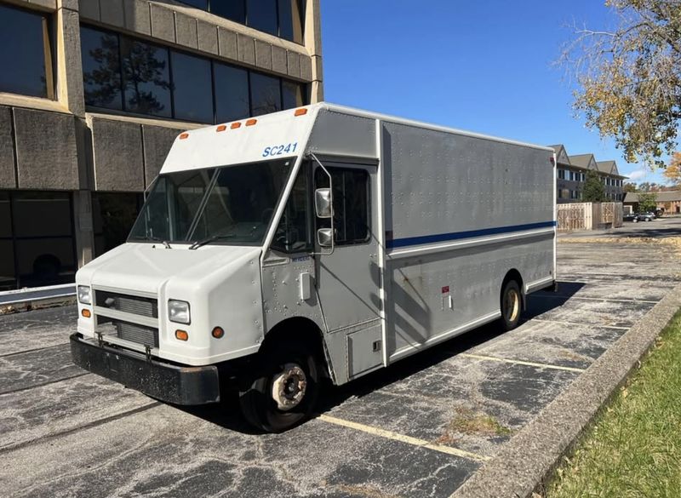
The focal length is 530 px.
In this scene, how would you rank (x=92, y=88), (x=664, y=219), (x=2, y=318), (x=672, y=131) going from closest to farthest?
(x=2, y=318) → (x=92, y=88) → (x=672, y=131) → (x=664, y=219)

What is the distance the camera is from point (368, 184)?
526cm

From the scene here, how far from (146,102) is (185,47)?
6.66 ft

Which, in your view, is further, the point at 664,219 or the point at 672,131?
the point at 664,219

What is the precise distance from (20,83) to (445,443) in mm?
11976

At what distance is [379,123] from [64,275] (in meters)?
10.0

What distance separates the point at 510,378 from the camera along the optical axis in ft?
19.4

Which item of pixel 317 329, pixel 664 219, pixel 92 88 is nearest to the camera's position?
pixel 317 329

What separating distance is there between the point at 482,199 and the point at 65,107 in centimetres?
977

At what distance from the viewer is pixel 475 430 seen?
4.53 meters

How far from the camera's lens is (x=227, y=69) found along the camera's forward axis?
15922mm

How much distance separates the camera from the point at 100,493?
3.70 meters

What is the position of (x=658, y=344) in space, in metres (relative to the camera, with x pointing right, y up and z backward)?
(3.82, -1.14, -6.30)

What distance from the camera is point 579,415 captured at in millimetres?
4102

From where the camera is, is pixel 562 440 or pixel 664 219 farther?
pixel 664 219

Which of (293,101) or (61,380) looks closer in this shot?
(61,380)

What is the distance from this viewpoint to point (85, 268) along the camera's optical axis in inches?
203

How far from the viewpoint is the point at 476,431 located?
4512 mm

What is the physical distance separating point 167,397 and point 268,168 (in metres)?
2.08

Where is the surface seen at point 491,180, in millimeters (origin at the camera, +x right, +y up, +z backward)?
(2124, 969, -7383)

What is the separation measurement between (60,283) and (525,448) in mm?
11732

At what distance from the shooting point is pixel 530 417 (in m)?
4.77

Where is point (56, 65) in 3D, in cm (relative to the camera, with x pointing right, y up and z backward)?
(-655, 422, -1211)
